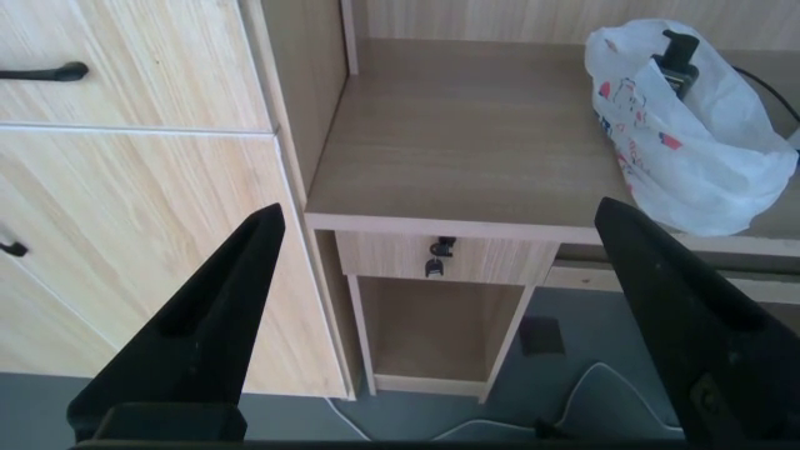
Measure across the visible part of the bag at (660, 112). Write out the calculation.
Physical span ≈ 29.5 cm
Opposite edges: (586, 41), (764, 212)
Span in the image = √((764 - 586)² + (212 - 41)²) = 247 px
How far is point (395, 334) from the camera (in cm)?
99.9
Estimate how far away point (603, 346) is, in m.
1.102
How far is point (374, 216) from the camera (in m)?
0.479
